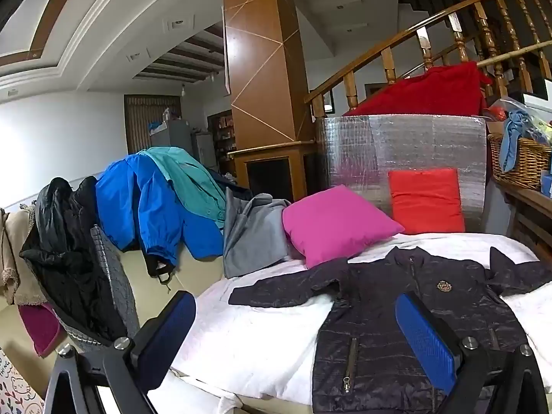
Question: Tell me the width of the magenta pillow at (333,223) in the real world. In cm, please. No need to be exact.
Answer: 36

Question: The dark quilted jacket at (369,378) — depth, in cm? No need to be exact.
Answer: 36

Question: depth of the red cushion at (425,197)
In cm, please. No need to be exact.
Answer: 109

